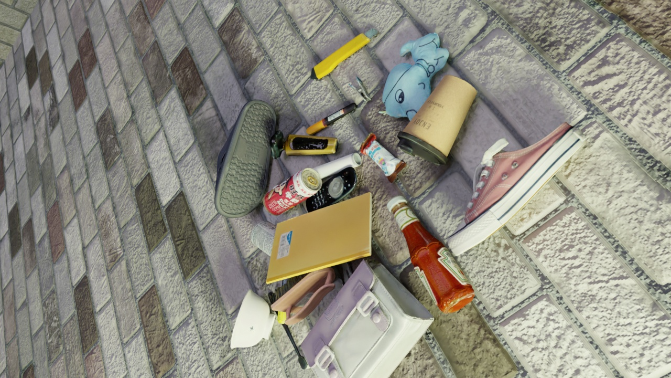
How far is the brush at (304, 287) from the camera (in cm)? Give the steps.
Opposite edges: (278, 318), (334, 271)
True size across the view ≈ 13.6 cm
Size in pixels = √((334 − 278)² + (318 − 271)²) = 73 px
Focal length ≈ 480 px
Depth = focal length × true size / size in pixels = 480 × 13.6 / 73 = 89.4 cm
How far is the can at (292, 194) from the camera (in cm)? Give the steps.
Opposite edges: (265, 208), (319, 175)
True size across the view ≈ 12.7 cm
Size in pixels = √((319 − 265)² + (208 − 175)²) = 63 px
Depth = focal length × true size / size in pixels = 480 × 12.7 / 63 = 96.8 cm
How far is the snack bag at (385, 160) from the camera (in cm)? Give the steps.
Opposite edges: (364, 141), (398, 173)
True size across the view ≈ 8.5 cm
Size in pixels = √((398 − 364)² + (173 − 141)²) = 47 px
Depth = focal length × true size / size in pixels = 480 × 8.5 / 47 = 86.8 cm
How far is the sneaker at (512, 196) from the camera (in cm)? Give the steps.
Opposite edges: (567, 123), (447, 246)
True size across the view ≈ 24.5 cm
Size in pixels = √((567 − 447)² + (246 − 123)²) = 172 px
Depth = focal length × true size / size in pixels = 480 × 24.5 / 172 = 68.4 cm
